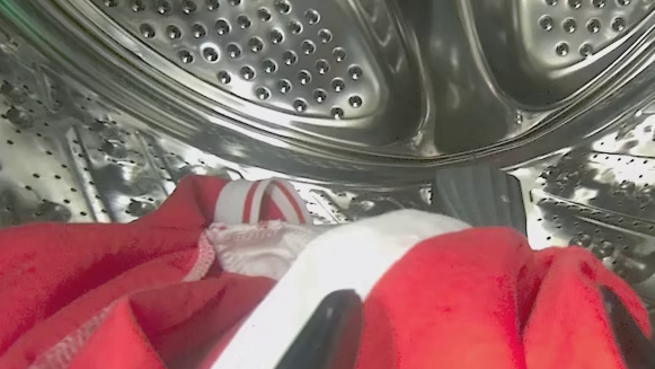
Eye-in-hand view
Which is farther away in this picture, pixel column 611, row 49 or pixel column 149, row 54? Tell me briefly.
Pixel column 149, row 54.
Can you tell how far pixel column 268, row 61 is from the camera? Give it in cm. Tell me briefly.
42.1 cm from the camera.
What depth would a depth sensor at the camera report for pixel column 328, row 3? Give it in cm. Tell me briefly.
That's 39.3 cm.
What is the distance between the camera and pixel column 450, row 84? Give it in cm. Tell me briefly.
Somewhere near 40.4 cm.
